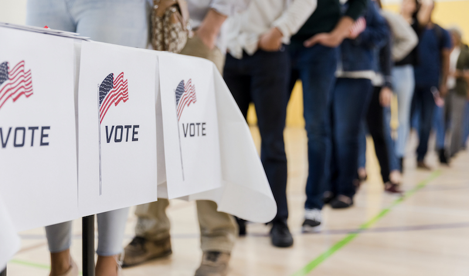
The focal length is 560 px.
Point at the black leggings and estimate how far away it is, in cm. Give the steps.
Location: (378, 133)
Edges: (373, 87), (385, 182)
Apparent size = sqrt((385 - 373)^2 + (182 - 87)^2) = 96 px
Physical size: about 70.0 cm
Depth = focal length * physical size / apparent size = 560 * 70.0 / 96 = 408.3 cm
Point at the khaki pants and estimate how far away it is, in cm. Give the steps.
Location: (206, 209)
Edges: (200, 40), (202, 249)
Apparent size = sqrt((202 - 200)^2 + (249 - 40)^2) = 209 px
Physical size: about 87.2 cm
Depth = focal length * physical size / apparent size = 560 * 87.2 / 209 = 233.6 cm
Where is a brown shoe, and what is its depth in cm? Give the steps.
Location: (145, 251)
Edges: (123, 256), (170, 243)
Apparent size = sqrt((170 - 123)^2 + (256 - 243)^2) = 49 px
Physical size: about 21.1 cm
Depth = focal length * physical size / apparent size = 560 * 21.1 / 49 = 241.1 cm
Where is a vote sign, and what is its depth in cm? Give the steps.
Location: (116, 127)
Edges: (115, 208), (118, 46)
Apparent size = sqrt((118 - 115)^2 + (208 - 46)^2) = 162 px
Physical size: about 46.5 cm
Depth = focal length * physical size / apparent size = 560 * 46.5 / 162 = 160.7 cm
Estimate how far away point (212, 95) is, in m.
1.883
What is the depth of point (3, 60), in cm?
144.7
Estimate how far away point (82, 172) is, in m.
1.550
